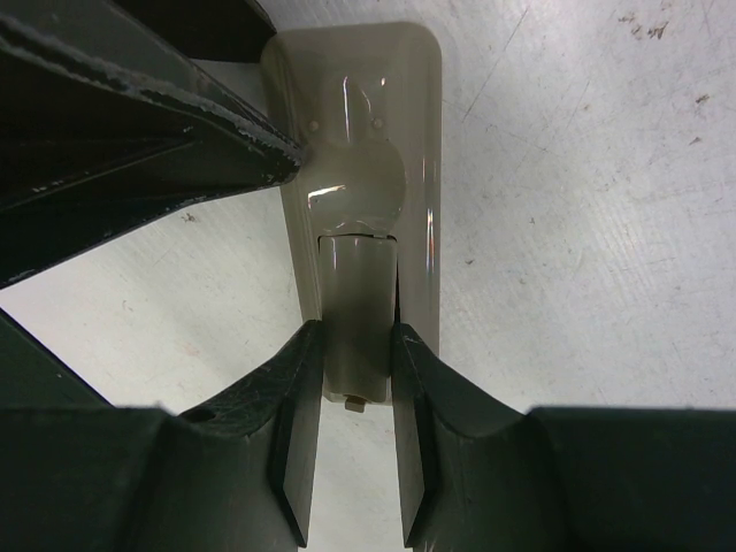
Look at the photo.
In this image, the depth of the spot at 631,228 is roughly 14.4 cm.
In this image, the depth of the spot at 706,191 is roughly 13.5 cm.
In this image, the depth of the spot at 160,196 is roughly 10.1 cm.
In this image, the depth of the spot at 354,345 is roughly 14.2 cm.
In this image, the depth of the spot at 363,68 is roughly 11.8 cm.
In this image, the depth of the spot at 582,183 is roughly 13.9 cm.
